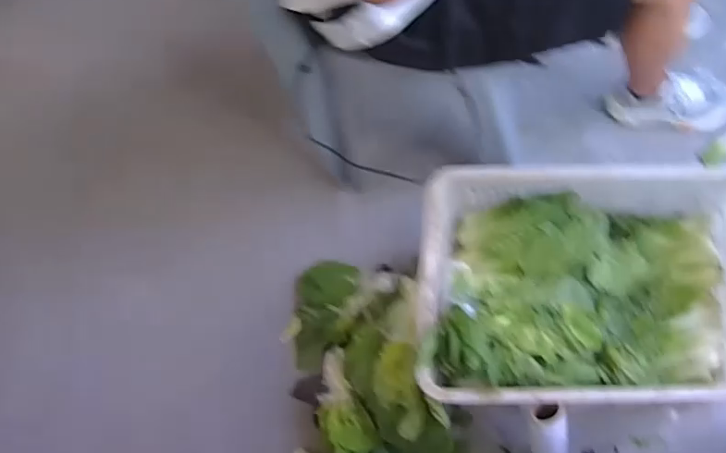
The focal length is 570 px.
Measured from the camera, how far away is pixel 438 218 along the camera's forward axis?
0.901 metres

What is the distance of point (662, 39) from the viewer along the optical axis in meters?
0.812

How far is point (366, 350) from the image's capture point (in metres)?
0.931

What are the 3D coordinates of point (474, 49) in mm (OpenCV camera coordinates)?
(158, -261, 802)

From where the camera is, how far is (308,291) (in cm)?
118.2

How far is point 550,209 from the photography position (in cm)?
88.8

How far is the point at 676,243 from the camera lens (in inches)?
33.97

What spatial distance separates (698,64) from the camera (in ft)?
3.639

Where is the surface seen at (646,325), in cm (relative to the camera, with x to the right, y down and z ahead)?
(46.1, 16.5, 84.5)

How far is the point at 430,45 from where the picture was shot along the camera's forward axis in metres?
0.787

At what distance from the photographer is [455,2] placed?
0.734 meters
